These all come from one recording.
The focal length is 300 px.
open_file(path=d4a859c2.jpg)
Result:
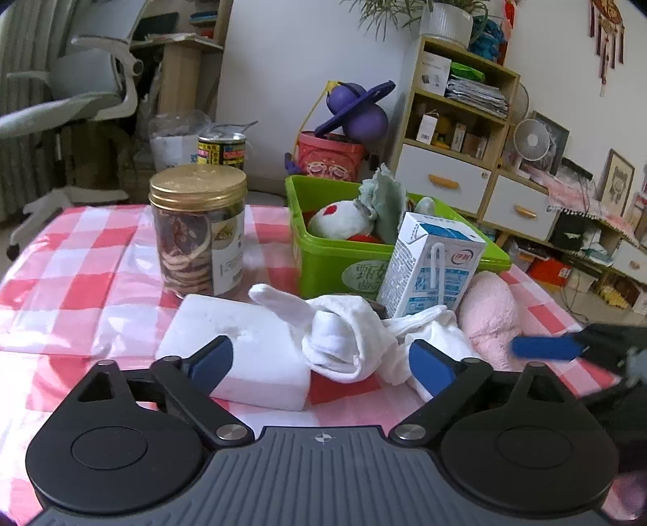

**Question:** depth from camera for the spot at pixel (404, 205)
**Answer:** around 30.2 cm

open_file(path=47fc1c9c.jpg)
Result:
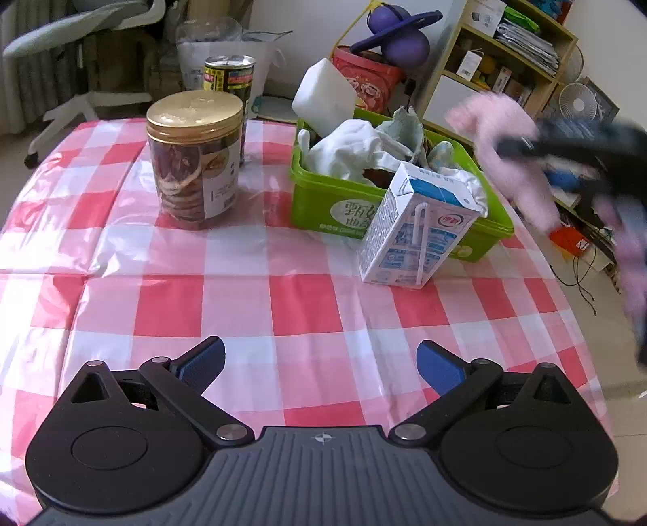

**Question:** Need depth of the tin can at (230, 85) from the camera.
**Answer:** around 24.5 cm

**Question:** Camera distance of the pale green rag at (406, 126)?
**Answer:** around 27.9 cm

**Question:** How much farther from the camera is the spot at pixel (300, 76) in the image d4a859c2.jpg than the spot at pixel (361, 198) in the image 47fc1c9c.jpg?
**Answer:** 83.3 cm

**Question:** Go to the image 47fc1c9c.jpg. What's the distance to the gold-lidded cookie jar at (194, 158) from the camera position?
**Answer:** around 20.8 cm

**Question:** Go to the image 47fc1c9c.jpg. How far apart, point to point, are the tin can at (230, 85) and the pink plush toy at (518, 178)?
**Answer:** around 27.3 cm

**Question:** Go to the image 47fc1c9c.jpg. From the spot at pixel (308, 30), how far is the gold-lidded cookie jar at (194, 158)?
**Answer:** around 117.9 cm

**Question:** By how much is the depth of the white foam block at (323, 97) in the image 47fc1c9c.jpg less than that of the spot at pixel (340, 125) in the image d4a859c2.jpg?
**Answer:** 73.6 cm

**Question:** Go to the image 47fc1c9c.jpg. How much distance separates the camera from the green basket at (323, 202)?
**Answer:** around 26.2 cm

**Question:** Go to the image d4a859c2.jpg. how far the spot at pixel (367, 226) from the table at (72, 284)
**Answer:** around 32.2 cm

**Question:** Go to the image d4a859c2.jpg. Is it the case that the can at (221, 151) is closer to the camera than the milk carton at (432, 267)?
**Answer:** no

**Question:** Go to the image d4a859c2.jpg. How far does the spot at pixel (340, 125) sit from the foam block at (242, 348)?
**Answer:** around 103.6 cm

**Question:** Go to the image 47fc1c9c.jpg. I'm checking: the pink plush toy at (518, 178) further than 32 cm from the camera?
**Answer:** no

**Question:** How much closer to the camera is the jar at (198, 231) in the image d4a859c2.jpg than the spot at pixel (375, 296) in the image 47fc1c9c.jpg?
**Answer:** 5.1 cm

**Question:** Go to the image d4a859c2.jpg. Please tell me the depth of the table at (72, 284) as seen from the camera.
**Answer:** around 23.5 cm

